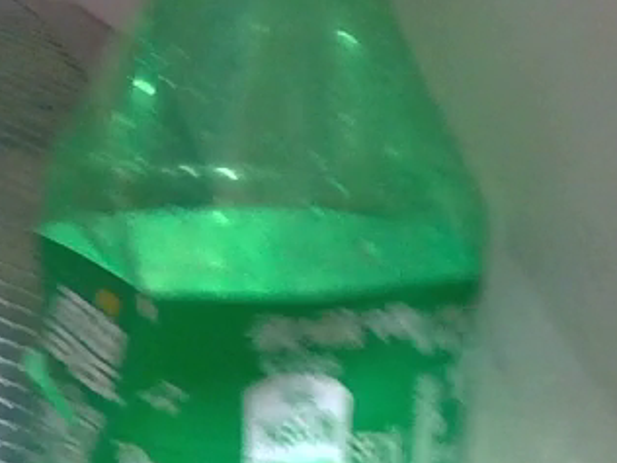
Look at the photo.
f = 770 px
Is the gap between the camera and the green bottle near x=262, y=391 smaller than 16 centimeters? Reply YES or NO. -> YES
Is the gap between the camera and the spot at x=262, y=266 smaller than 11 centimeters? Reply YES or NO. -> YES
Is the gap between the camera and the spot at x=102, y=40 smaller than 40 centimeters? Reply YES or NO. -> YES
Is the gap between the camera and the spot at x=563, y=20 smaller than 20 centimeters? Reply YES or NO. -> YES
Is the gap between the camera and the spot at x=418, y=178 smaller than 18 centimeters? Reply YES or NO. -> YES
Is the gap between the camera and the spot at x=235, y=374 smaller than 4.2 centimeters? Reply YES or NO. -> NO
closer to camera: the spot at x=55, y=53 or the spot at x=223, y=40? -> spot at x=223, y=40
